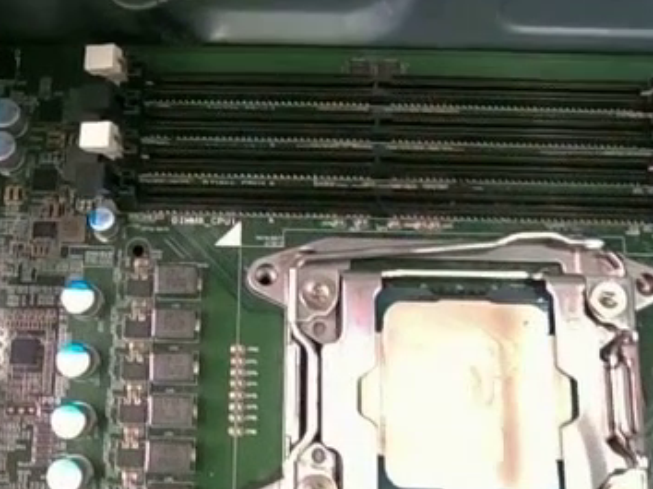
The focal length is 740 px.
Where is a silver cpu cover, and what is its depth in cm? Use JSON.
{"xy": [463, 410], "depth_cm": 16.7}
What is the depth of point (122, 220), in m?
0.185
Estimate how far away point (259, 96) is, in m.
0.189
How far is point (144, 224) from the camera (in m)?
0.185
